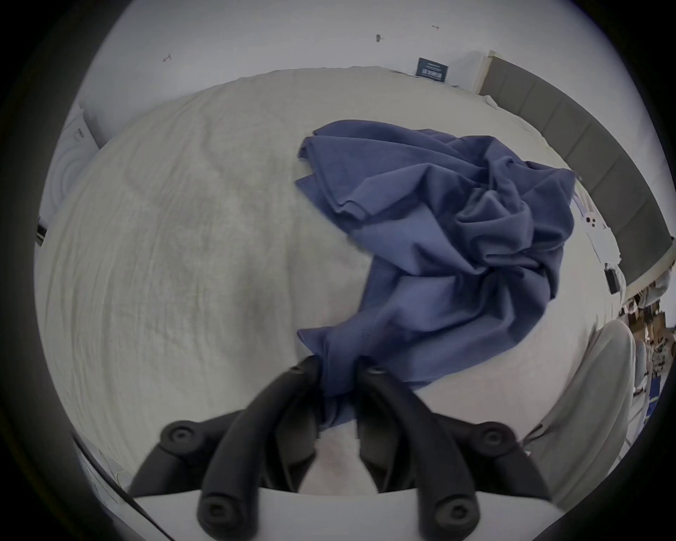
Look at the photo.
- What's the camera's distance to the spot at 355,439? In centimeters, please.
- About 9.9 centimeters
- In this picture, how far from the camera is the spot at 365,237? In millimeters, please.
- About 141 millimeters
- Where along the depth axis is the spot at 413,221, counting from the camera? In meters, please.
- About 0.139 meters
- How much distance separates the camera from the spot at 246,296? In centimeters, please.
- About 12.6 centimeters
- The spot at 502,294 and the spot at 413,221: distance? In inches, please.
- About 3.7 inches
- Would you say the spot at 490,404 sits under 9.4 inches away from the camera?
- Yes
